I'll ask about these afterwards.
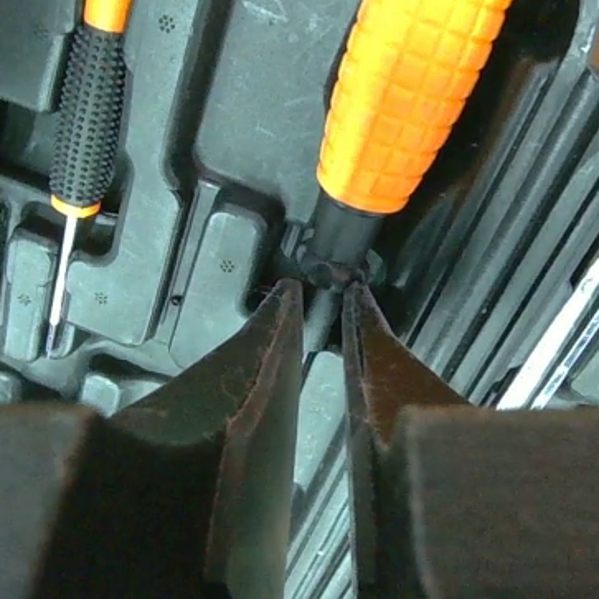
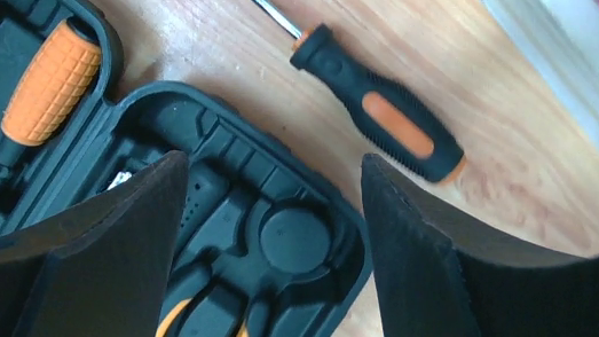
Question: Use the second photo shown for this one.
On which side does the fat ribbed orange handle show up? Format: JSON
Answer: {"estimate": "left"}

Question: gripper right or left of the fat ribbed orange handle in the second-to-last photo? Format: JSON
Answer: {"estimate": "left"}

